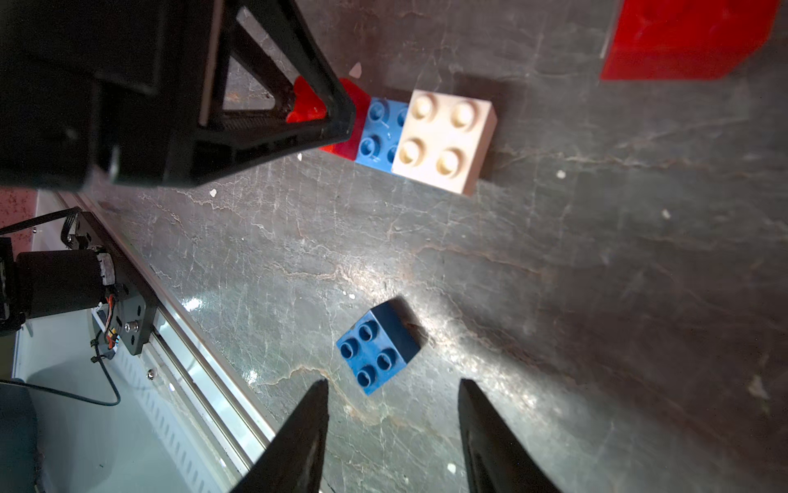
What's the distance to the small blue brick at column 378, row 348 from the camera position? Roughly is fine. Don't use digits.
fourteen centimetres
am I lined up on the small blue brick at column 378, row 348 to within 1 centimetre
no
